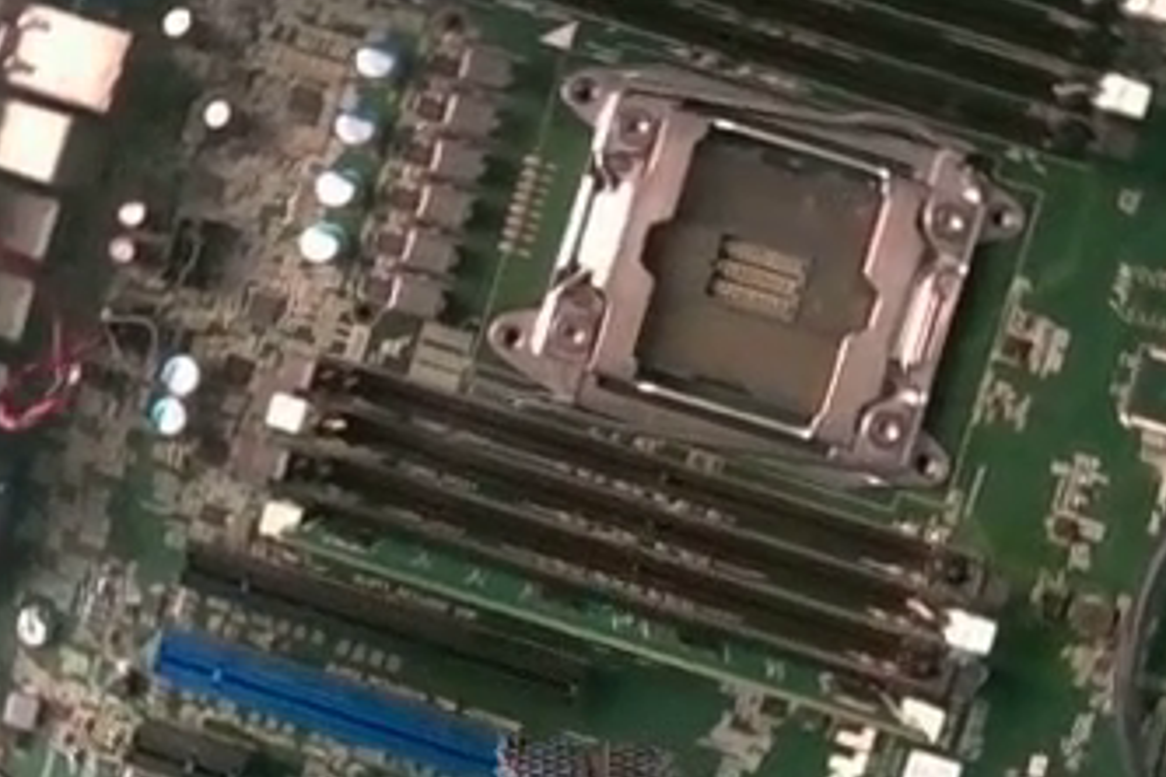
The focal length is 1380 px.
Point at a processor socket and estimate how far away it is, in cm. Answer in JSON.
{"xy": [761, 264], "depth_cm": 30.1}
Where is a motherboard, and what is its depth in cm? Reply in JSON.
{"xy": [691, 281], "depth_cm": 30.1}
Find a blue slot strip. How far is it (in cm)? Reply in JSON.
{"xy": [225, 673], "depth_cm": 29.8}
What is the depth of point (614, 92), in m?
0.30
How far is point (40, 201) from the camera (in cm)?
29.5
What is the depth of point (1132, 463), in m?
0.30
